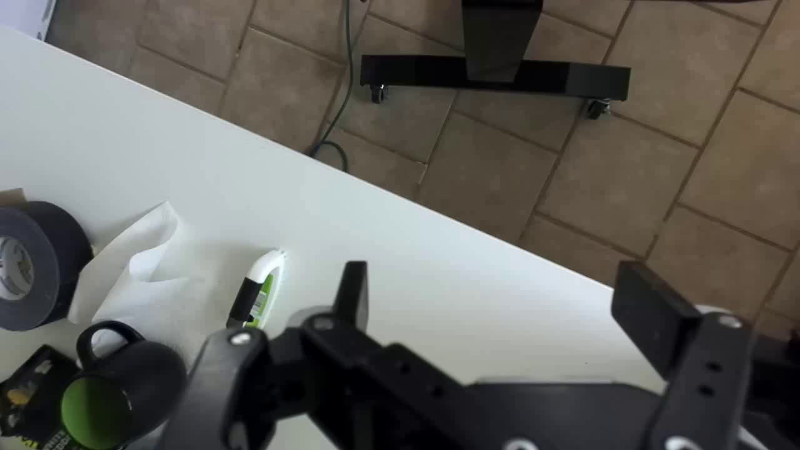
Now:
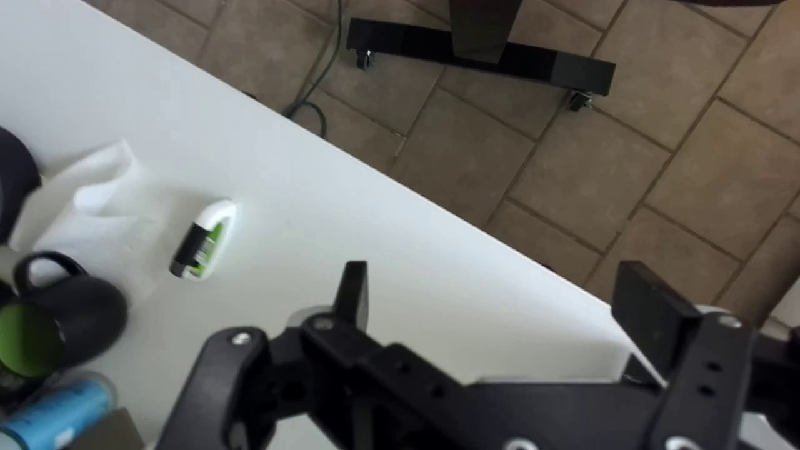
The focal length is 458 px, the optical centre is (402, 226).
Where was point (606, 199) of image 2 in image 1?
[638, 203]
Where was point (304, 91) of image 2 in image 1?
[323, 131]
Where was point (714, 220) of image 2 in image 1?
[754, 212]
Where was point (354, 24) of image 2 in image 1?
[365, 60]
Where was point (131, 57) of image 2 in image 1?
[170, 123]
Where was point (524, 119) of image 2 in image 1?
[543, 133]
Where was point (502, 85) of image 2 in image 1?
[517, 103]
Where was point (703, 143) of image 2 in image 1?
[730, 135]
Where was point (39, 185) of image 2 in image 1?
[91, 256]
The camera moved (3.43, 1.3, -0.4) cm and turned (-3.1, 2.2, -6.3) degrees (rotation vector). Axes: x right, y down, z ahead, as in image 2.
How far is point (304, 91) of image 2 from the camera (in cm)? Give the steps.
Match in image 1: (323, 131)
Lens distortion: small
Without the rotation = (323, 131) rotated by (3.1, -2.2, 6.3) degrees = (316, 95)
Shift in x = 316 - 304 = 12 px
Pixels from centre = 316 - 402 = -86 px
Depth = (focal length * move right - pixels from centre * move ahead) / shift = (458 * 3.43 - (-86) * (-0.4)) / 12 = (1570.94 - 34.4) / 12 = 1536.54 / 12 = 128.0 cm
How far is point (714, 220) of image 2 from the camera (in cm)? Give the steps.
Match in image 1: (754, 212)
Lens distortion: small
Without the rotation = (754, 212) rotated by (3.1, -2.2, 6.3) degrees = (728, 225)
Shift in x = 728 - 714 = 14 px
Pixels from centre = 728 - 402 = 326 px
Depth = (focal length * move right - pixels from centre * move ahead) / shift = (458 * 3.43 - 326 * (-0.4)) / 14 = (1570.94 - (-130.4)) / 14 = 1701.34 / 14 = 121.5 cm
